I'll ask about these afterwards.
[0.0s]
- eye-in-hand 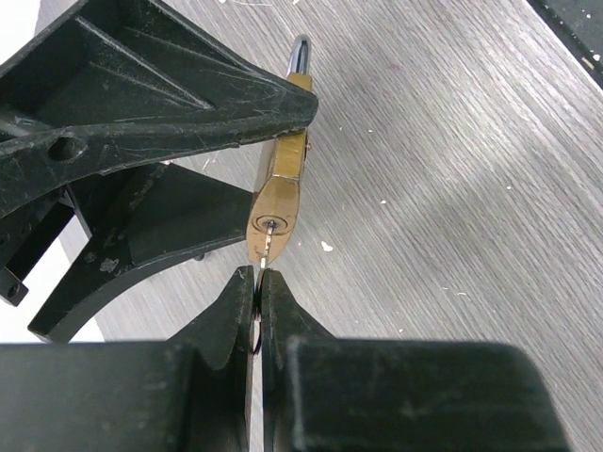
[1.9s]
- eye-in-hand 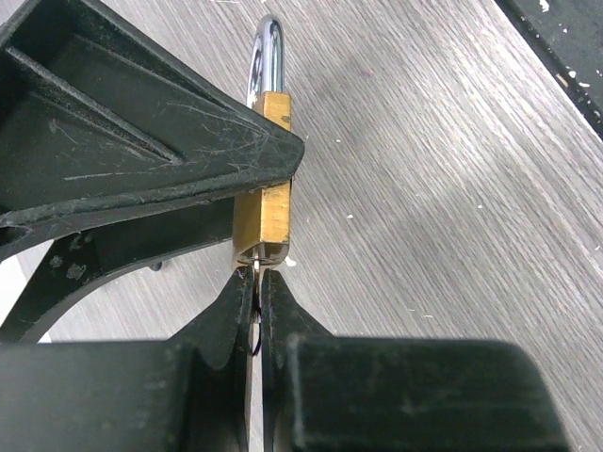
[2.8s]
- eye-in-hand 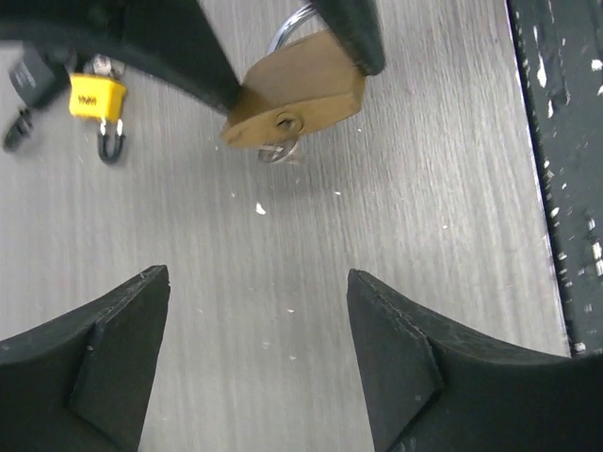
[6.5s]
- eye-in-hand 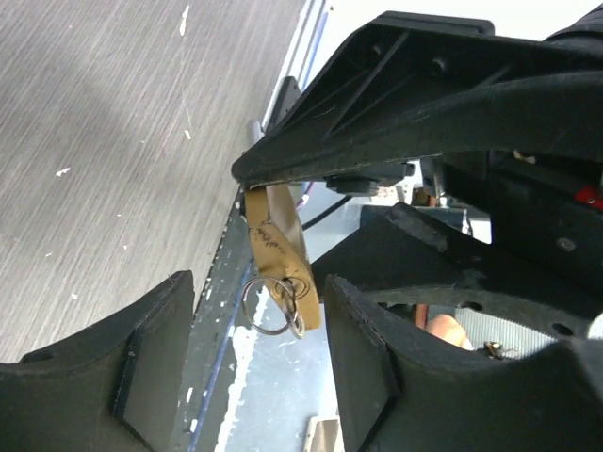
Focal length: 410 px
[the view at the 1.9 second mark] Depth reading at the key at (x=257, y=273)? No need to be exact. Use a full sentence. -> The key at (x=257, y=273) sits 14 cm from the camera.
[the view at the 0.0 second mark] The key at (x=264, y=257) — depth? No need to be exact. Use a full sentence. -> Looking through the camera, the key at (x=264, y=257) is about 16 cm away.
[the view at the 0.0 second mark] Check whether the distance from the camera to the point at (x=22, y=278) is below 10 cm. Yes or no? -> No.
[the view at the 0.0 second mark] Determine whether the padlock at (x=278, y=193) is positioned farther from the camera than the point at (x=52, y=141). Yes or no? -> Yes.
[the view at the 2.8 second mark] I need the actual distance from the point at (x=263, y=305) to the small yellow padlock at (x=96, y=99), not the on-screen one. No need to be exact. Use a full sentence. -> The straight-line distance between the point at (x=263, y=305) and the small yellow padlock at (x=96, y=99) is 24 cm.
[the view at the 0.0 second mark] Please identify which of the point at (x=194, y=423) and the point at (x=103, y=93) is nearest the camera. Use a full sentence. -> Between the point at (x=194, y=423) and the point at (x=103, y=93), the one more in the foreground is the point at (x=194, y=423).
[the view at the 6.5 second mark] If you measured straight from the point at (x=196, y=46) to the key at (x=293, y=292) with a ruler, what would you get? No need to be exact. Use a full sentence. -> The point at (x=196, y=46) and the key at (x=293, y=292) sit about 26 cm from each other.
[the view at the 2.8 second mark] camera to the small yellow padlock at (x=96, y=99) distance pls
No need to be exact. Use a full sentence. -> The small yellow padlock at (x=96, y=99) sits 36 cm from the camera.
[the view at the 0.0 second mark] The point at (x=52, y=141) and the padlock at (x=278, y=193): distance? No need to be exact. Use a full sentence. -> Taking depth into account, the point at (x=52, y=141) and the padlock at (x=278, y=193) are 7 cm apart.
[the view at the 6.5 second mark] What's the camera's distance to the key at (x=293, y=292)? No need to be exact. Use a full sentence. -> The distance from the camera to the key at (x=293, y=292) comes out to 16 cm.
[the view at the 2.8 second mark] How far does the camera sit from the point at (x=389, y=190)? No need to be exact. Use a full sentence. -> The distance from the camera to the point at (x=389, y=190) comes out to 30 cm.
